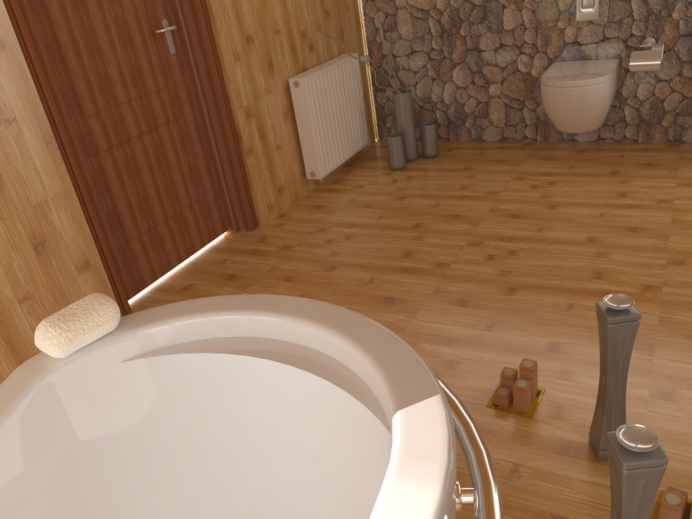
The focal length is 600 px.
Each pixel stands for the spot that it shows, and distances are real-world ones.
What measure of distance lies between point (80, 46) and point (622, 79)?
2.91 m

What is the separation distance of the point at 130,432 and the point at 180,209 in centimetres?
189

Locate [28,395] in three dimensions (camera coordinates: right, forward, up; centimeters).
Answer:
(-58, 109, -25)

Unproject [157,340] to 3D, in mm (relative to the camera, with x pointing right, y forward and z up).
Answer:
(-383, 1221, -166)

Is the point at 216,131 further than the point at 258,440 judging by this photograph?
Yes

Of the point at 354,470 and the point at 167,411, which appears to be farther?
the point at 167,411

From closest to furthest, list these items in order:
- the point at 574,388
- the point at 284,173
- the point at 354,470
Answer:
the point at 354,470, the point at 574,388, the point at 284,173

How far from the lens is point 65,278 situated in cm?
229

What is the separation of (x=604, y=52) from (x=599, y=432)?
2.66 m

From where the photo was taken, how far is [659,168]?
326 centimetres

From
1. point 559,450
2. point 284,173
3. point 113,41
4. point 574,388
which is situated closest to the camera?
point 559,450

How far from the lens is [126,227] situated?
2.72 meters

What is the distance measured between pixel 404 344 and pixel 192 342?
0.46 m

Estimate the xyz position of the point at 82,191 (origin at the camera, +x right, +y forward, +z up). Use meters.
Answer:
(-1.03, 2.34, 0.27)

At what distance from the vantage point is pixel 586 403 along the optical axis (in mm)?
1793

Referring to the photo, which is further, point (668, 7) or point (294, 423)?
point (668, 7)

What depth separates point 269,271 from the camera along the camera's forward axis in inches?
113

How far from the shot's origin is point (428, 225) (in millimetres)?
3054

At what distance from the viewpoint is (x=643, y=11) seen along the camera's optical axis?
3.30 meters

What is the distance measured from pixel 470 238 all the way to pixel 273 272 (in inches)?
37.4

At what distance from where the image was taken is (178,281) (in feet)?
9.54

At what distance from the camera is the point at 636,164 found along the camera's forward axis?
11.0ft

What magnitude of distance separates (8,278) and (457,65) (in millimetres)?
2958
